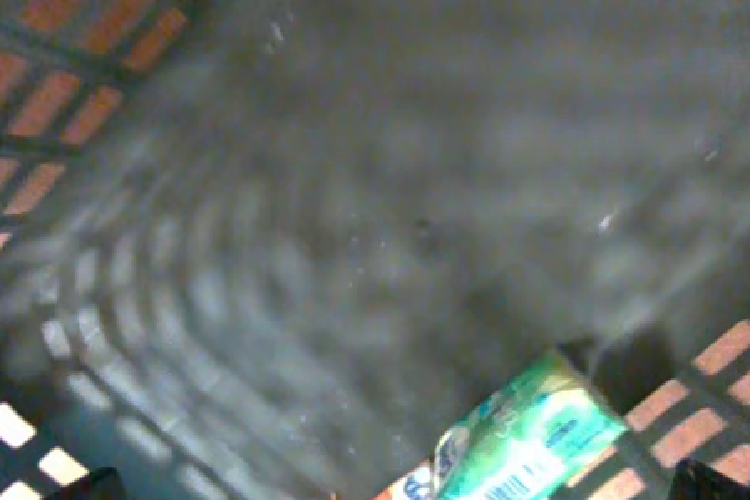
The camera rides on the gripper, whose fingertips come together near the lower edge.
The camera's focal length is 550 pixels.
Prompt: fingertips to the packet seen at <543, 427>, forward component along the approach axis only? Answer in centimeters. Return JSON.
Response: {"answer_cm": 8.7}

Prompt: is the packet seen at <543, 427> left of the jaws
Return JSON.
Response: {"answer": false}

